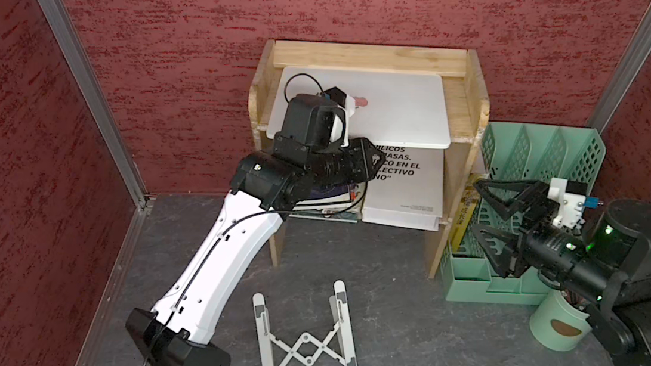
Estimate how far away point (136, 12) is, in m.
0.873
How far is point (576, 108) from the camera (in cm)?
105.2
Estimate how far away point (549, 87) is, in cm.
100.7
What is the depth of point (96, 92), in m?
0.989
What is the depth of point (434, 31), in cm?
89.8
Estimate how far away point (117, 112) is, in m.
1.055
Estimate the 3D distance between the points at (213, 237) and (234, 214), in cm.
3.7
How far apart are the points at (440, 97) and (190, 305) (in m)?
0.572
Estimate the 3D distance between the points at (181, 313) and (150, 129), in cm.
76.7
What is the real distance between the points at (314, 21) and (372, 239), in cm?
53.6
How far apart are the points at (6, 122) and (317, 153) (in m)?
0.572
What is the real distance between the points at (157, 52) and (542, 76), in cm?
86.3
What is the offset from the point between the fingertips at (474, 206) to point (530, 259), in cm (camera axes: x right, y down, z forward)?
4.5, 7.1, -7.5
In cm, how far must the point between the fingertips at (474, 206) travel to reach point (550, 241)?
12.2
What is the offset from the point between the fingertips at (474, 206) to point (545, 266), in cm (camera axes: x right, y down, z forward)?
5.6, 7.9, -9.1
